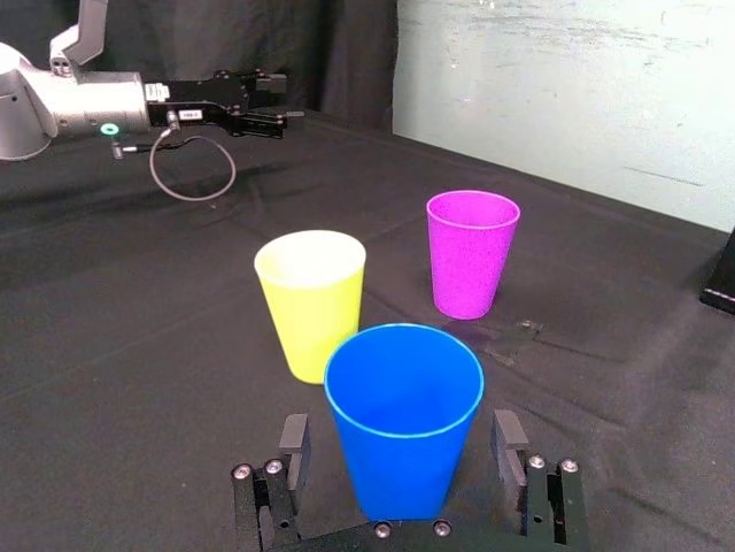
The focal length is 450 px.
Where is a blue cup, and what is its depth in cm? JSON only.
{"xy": [404, 384], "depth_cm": 22.3}
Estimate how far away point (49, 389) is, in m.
0.289
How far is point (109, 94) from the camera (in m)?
0.406
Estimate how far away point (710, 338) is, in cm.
31.7
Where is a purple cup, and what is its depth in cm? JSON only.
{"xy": [461, 278], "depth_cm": 31.5}
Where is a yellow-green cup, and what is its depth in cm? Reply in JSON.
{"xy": [310, 270], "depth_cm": 29.1}
